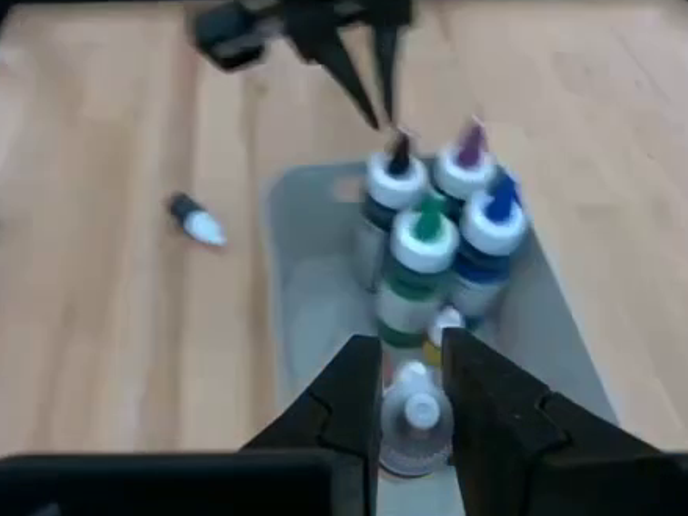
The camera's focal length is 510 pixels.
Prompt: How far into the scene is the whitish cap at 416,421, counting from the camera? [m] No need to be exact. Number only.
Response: 0.09

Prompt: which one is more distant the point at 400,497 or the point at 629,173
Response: point at 629,173

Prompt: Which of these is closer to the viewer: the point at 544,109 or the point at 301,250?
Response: point at 301,250

